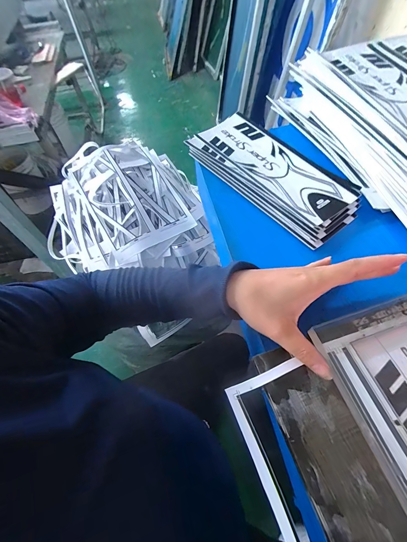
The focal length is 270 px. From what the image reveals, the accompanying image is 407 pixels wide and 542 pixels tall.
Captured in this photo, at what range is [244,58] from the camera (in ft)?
5.646

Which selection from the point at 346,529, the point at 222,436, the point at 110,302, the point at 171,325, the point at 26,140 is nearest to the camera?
the point at 346,529

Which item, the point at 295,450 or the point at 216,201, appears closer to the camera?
the point at 295,450

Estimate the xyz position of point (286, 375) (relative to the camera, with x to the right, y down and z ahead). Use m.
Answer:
(0.079, 0.099, 0.255)

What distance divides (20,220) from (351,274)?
3.256ft

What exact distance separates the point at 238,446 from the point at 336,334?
37.7 centimetres

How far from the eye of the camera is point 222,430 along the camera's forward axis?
532 millimetres

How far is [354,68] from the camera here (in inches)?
16.38

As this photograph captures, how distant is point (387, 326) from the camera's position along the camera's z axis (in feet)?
0.859

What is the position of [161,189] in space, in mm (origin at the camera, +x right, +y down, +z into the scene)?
(-119, -232, 756)

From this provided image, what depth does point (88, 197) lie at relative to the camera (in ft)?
2.368

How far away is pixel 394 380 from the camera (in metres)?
0.238

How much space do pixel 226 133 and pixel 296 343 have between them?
0.381 meters

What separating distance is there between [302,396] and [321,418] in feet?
0.071

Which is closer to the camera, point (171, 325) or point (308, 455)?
point (308, 455)

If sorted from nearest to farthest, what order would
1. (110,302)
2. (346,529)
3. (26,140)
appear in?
(346,529)
(110,302)
(26,140)

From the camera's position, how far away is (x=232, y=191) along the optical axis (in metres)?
0.509

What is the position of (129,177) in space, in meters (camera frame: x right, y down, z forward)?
(-0.199, -0.251, 0.717)

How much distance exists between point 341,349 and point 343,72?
0.422 m

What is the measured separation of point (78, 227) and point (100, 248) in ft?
0.380

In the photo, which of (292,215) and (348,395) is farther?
(292,215)

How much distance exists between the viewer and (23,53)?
181.6 cm

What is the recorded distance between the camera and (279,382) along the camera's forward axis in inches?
9.96
